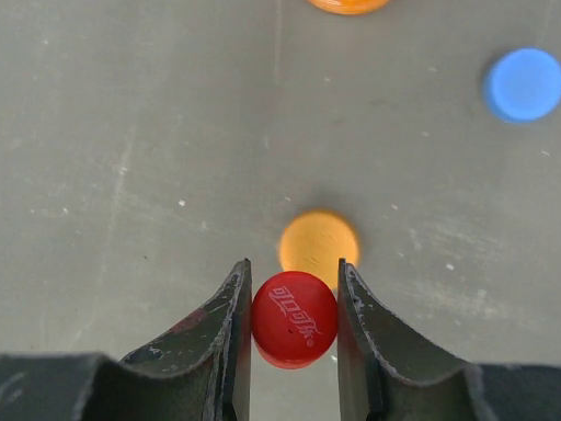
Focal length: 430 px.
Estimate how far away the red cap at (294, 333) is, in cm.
12.9
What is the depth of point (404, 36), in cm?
20.6
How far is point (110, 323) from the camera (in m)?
0.228
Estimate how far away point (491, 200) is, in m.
0.208
